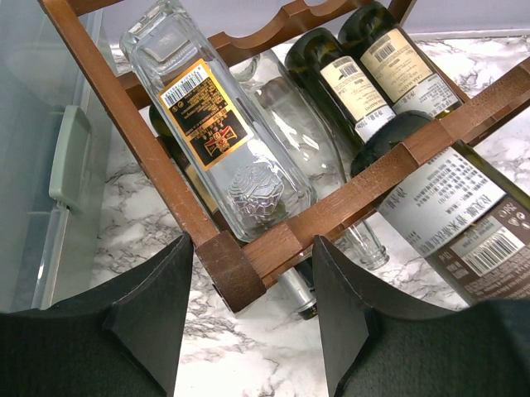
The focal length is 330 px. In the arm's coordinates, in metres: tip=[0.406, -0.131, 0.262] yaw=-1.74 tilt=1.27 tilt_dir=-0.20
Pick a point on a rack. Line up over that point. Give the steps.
Rack: pixel (243, 272)
Spot straight below the gripper: (253, 243)
Offset right in the image ≈ -0.004 m
Offset up in the image ≈ -0.016 m
Image right, in the arm's axes = (cos(yaw), sin(yaw)) = (cos(-1.74), sin(-1.74)) = (-0.168, -0.986)
Image up, in the arm's axes = (-sin(yaw), cos(yaw)) = (0.986, -0.168)
Move = offset right · image right + offset up · image up = -0.004 · (-0.168, -0.986) + (-0.016) · (0.986, -0.168) = (-0.015, 0.007) m
Target = tip + move = (0.406, -0.131) + (-0.015, 0.007) = (0.391, -0.124) m
Length of the move = √((-0.015)² + 0.007²) = 0.017 m
Already lined up (within 0.02 m)? 0.017 < 0.02, so yes
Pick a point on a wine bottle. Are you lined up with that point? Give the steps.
Wine bottle: pixel (367, 109)
Spot straight below the gripper: (253, 243)
Offset right in the image ≈ 0.141 m
Offset up in the image ≈ 0.210 m
Image right, in the arm's axes = (cos(yaw), sin(yaw)) = (cos(-1.74), sin(-1.74)) = (-0.168, -0.986)
Image up, in the arm's axes = (-sin(yaw), cos(yaw)) = (0.986, -0.168)
Move = offset right · image right + offset up · image up = 0.141 · (-0.168, -0.986) + 0.210 · (0.986, -0.168) = (0.183, -0.174) m
Target = tip + move = (0.406, -0.131) + (0.183, -0.174) = (0.589, -0.305) m
Length of the move = √(0.183² + (-0.174)²) = 0.253 m
Lined up (within 0.02 m)? 0.253 ≥ 0.02, so no
